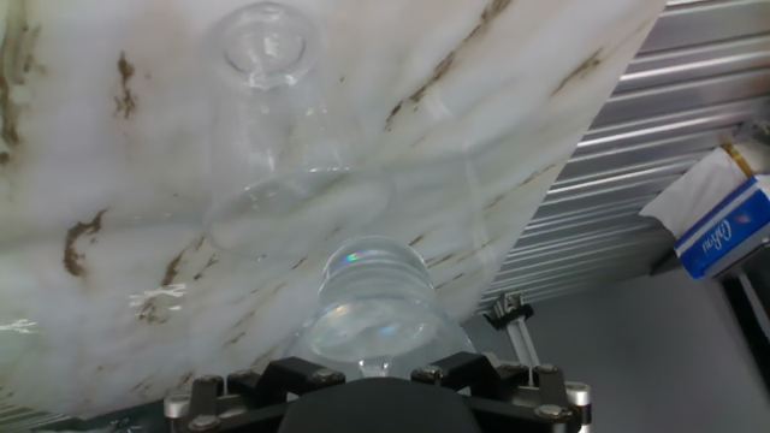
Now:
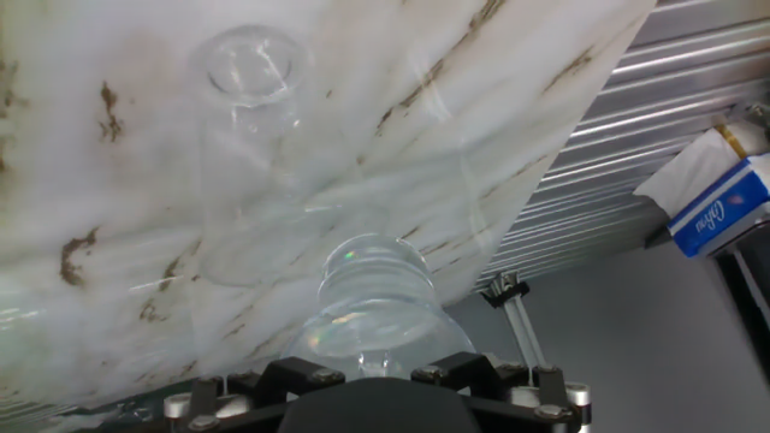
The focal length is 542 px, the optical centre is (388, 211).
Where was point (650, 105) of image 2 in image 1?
[657, 117]
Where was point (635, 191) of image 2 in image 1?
[642, 211]
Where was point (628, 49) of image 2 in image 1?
[636, 55]
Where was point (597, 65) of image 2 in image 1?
[605, 69]
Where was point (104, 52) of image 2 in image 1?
[123, 21]
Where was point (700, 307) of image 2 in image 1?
[706, 337]
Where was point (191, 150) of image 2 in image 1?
[202, 134]
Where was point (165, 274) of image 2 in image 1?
[167, 271]
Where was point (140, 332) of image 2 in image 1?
[138, 334]
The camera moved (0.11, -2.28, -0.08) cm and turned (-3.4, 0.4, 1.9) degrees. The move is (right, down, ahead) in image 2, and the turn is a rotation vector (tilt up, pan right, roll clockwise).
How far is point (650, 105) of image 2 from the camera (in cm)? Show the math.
In image 1: (657, 117)
Lens distortion: small
Corrected for the turn = (657, 117) rotated by (3.4, -0.4, -1.9) degrees = (652, 75)
Disparity in y = 75 - 105 = -30 px
Pixels from centre = 75 - 211 = -136 px
Depth = (focal length * move down - pixels from centre * move ahead) / disparity = (542 * (-2.28) - (-136) * (-0.08)) / (-30) = (-1235.76 - 10.88) / (-30) = -1246.64 / (-30) = 41.6 cm
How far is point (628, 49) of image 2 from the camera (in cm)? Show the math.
In image 1: (636, 55)
Lens distortion: small
Corrected for the turn = (636, 55) rotated by (3.4, -0.4, -1.9) degrees = (630, 12)
Disparity in y = 12 - 49 = -37 px
Pixels from centre = 12 - 211 = -199 px
Depth = (focal length * move down - pixels from centre * move ahead) / disparity = (542 * (-2.28) - (-199) * (-0.08)) / (-37) = (-1235.76 - 15.92) / (-37) = -1251.68 / (-37) = 33.8 cm
